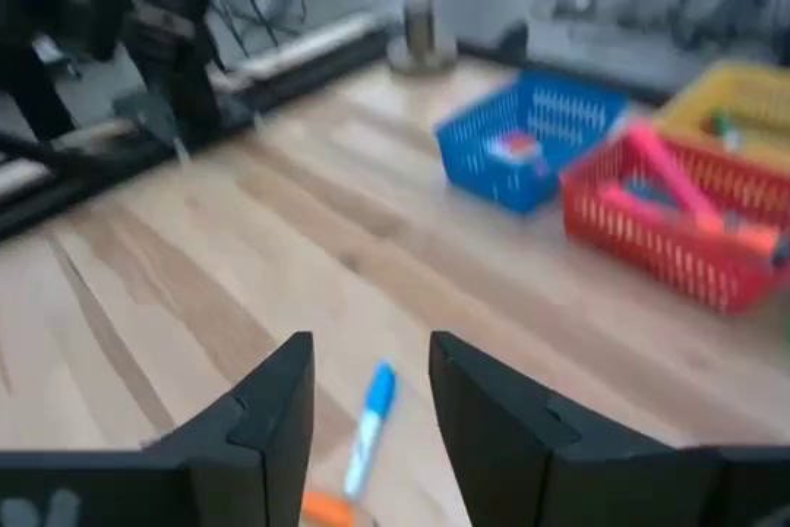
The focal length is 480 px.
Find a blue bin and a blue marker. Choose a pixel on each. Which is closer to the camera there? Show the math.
Blue bin: pixel (553, 109), depth ≈ 48.3 cm
Blue marker: pixel (381, 393), depth ≈ 30.8 cm
Depths: 30.8 < 48.3
Closer to the camera: blue marker
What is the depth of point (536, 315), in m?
0.35
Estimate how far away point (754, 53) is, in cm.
231.1
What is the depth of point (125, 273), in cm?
43.9
